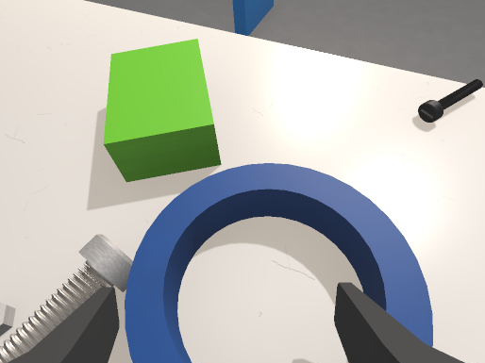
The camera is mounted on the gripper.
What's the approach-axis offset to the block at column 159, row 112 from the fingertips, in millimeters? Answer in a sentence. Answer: Depth-wise, along the approach, the block at column 159, row 112 lies in front of the fingers by 71 millimeters.
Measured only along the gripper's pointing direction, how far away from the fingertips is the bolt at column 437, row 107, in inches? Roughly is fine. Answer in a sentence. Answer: The bolt at column 437, row 107 lies ahead of the gripper tips, along the gripper axis, by 3 inches.
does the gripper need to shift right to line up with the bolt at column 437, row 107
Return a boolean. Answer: true
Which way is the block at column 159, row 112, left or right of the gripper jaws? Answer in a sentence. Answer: Measured against the claw, the block at column 159, row 112 lies left.
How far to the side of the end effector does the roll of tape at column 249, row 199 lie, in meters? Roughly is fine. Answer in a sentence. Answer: Taken left-right from the claw, the roll of tape at column 249, row 199 is located 0.01 meters to the right.
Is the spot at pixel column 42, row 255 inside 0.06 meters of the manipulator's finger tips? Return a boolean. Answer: false
